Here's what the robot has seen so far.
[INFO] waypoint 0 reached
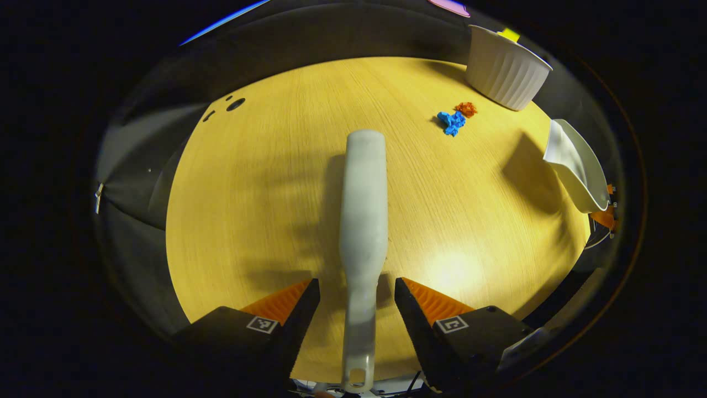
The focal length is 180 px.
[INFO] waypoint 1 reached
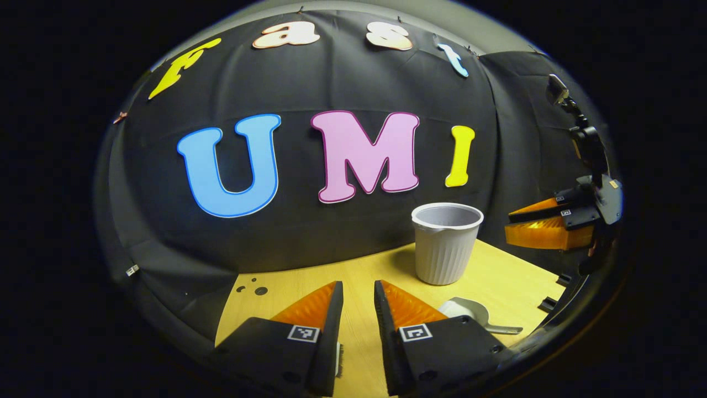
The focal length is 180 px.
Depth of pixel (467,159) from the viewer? 0.468 m
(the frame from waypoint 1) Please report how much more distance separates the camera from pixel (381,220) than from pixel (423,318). 0.387 m
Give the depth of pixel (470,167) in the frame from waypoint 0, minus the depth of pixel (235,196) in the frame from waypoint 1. -0.125 m
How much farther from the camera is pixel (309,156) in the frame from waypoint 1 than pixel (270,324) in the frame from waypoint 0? 0.277 m
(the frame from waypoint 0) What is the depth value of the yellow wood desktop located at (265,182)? 0.199 m
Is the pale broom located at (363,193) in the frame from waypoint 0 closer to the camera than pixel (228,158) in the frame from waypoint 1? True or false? true
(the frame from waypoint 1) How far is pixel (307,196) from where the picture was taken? 0.369 m
